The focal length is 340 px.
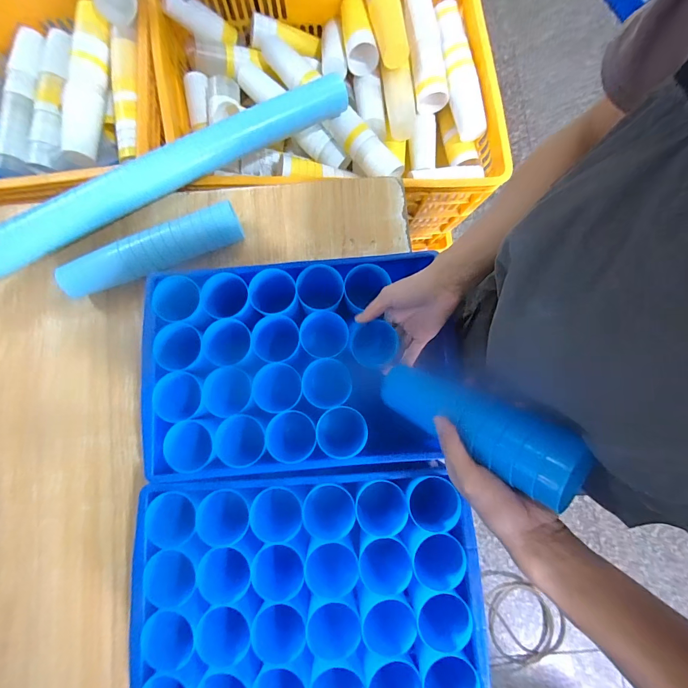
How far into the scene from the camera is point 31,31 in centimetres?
68.4

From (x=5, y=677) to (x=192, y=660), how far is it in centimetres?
30.8

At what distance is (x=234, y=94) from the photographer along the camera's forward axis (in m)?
0.68

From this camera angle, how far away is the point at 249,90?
735mm

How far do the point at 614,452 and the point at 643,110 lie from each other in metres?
0.19

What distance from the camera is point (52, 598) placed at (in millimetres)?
489

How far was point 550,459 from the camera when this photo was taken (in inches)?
10.56

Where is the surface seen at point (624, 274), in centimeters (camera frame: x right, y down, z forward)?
(15.6, -3.9, 19.2)

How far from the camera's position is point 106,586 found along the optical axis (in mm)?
490

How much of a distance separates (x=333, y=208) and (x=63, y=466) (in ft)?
1.95

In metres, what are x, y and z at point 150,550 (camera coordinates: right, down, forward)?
(-0.227, 0.243, 0.404)

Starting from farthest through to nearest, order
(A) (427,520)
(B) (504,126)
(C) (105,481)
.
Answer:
1. (B) (504,126)
2. (C) (105,481)
3. (A) (427,520)

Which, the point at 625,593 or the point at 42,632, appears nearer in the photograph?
the point at 625,593

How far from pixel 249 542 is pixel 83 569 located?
294 mm

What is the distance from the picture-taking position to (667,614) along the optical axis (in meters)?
0.25

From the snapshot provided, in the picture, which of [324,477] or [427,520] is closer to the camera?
[324,477]

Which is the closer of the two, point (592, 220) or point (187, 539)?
point (592, 220)

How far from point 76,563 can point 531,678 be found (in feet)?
4.53

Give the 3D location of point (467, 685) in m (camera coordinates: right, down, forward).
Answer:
(0.145, 0.402, 0.405)

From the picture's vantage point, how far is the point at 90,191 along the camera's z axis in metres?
0.52

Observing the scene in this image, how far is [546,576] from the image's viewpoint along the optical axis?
0.26 meters

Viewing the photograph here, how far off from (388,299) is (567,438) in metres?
0.23

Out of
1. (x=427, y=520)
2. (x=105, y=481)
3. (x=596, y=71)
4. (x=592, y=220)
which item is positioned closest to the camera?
(x=592, y=220)
